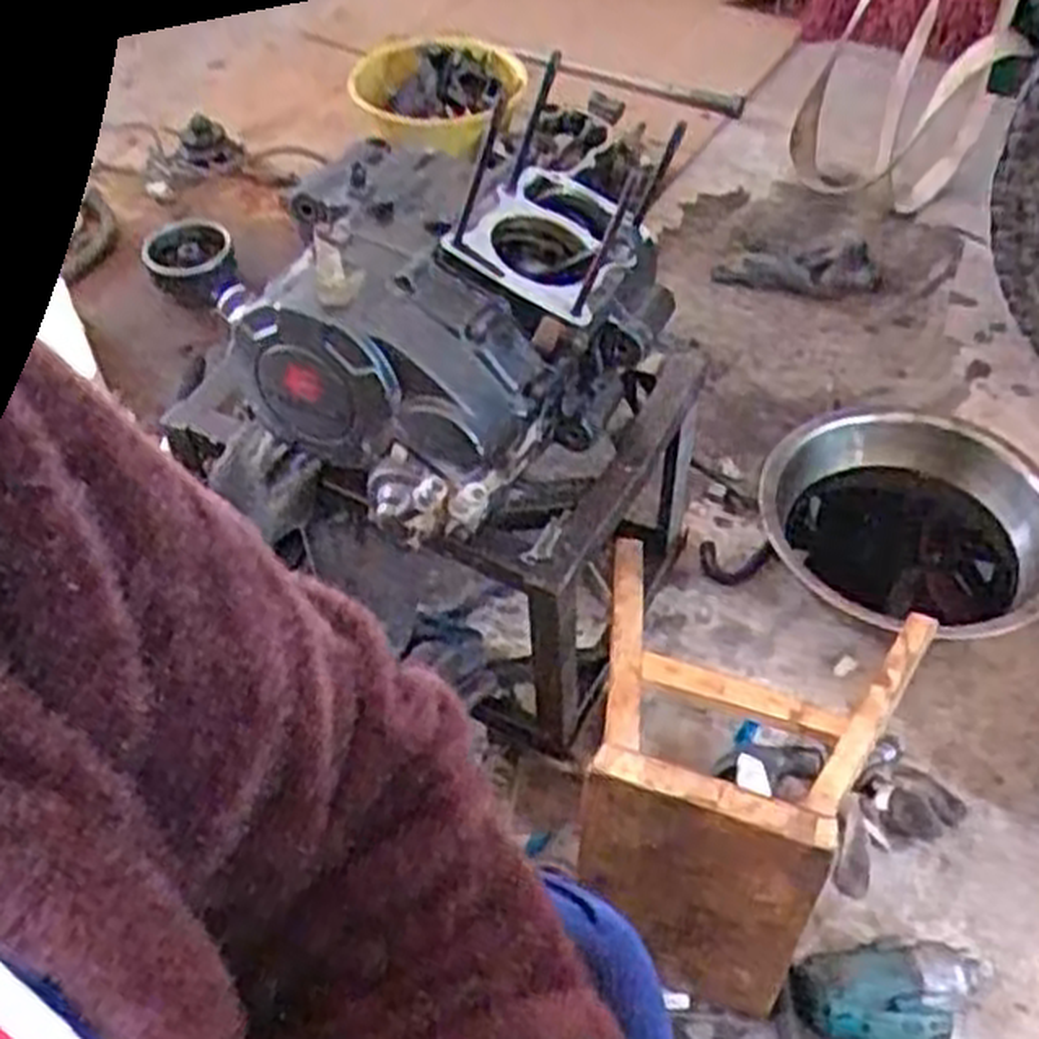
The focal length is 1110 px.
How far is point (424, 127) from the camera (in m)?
1.495
